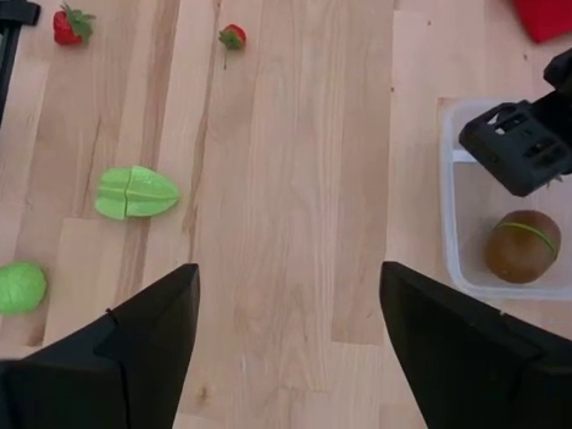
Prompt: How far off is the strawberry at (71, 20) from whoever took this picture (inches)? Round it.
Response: Around 16 inches.

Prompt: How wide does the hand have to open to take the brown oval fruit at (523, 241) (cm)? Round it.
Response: Around 7 centimetres.

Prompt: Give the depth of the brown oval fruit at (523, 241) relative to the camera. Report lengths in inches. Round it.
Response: Around 13 inches.

